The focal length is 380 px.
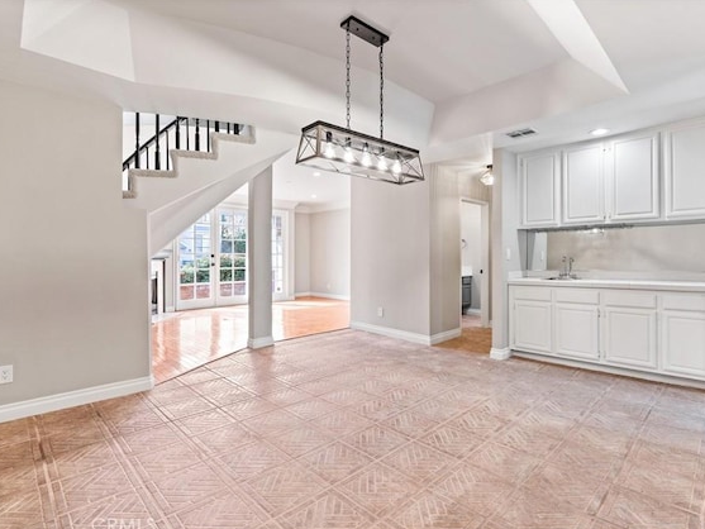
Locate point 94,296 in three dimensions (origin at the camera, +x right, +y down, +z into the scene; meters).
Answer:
(-2.12, 0.27, 3.23)

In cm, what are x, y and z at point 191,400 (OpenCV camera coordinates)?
(-134, 114, 324)

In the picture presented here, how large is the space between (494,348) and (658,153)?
259 centimetres

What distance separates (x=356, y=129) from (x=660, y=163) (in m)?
2.98

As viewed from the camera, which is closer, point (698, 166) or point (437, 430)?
point (437, 430)

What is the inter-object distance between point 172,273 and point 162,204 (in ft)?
17.0

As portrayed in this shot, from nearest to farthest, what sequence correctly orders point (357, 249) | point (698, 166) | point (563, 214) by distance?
point (698, 166) < point (563, 214) < point (357, 249)

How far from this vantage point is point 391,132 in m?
3.95

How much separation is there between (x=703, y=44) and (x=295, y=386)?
389 centimetres

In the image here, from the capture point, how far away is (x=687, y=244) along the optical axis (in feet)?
12.4

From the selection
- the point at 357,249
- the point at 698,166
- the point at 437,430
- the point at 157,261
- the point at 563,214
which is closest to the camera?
the point at 437,430

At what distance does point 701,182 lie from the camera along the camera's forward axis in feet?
11.0

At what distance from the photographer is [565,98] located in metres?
3.19

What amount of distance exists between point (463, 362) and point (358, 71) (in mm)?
3226

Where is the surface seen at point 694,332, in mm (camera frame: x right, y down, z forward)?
(3011, 596, 3241)

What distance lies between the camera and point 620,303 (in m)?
3.64

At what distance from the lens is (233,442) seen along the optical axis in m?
2.50

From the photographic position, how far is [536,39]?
2925 millimetres

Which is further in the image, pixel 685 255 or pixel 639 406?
pixel 685 255

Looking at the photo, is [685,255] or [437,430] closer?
[437,430]

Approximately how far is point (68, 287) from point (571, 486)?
3.71 meters

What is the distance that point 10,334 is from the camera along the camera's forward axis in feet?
9.55

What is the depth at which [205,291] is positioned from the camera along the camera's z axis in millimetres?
8792
